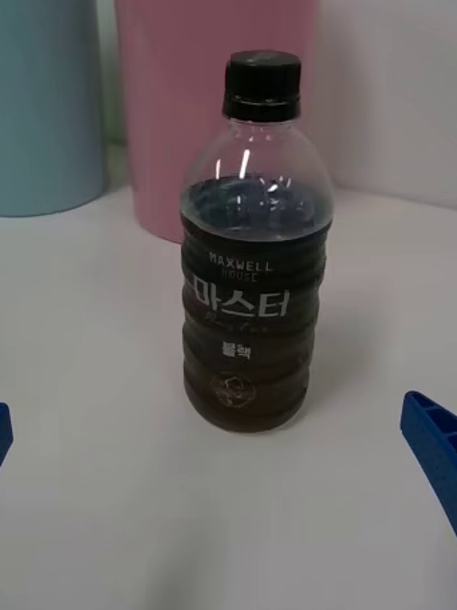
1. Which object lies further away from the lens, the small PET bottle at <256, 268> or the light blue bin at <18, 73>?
The light blue bin is further away.
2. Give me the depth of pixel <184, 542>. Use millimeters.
It's about 237 mm away.
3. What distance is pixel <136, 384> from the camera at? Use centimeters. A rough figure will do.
Depth: 31 cm.
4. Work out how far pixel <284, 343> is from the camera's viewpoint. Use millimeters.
It's about 248 mm away.
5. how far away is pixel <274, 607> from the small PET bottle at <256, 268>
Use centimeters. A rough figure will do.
About 13 cm, straight-line.
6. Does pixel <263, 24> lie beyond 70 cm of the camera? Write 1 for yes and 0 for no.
0
